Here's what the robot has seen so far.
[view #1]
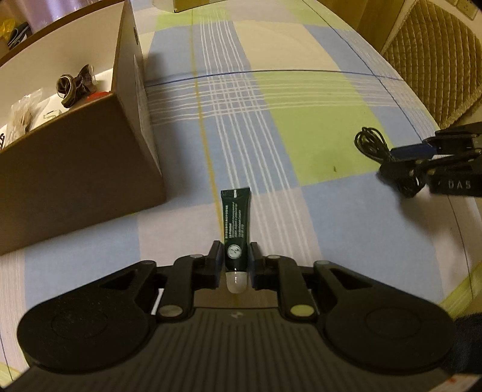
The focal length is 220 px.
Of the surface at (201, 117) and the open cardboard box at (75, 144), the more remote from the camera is the surface at (201, 117).
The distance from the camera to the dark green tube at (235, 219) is 174 millimeters.
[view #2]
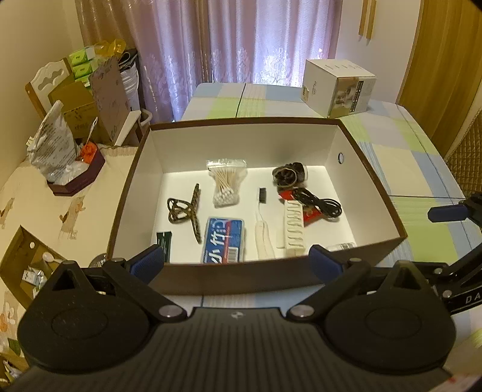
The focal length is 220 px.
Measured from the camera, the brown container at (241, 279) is 237 millimeters away.
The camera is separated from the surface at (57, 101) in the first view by 237 millimeters.
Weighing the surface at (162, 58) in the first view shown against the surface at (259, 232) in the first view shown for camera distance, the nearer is the surface at (259, 232) in the first view shown.
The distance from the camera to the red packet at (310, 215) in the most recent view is 358 millimeters.
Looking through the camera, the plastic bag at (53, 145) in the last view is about 742 millimeters away.
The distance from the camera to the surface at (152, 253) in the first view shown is 168 millimeters.
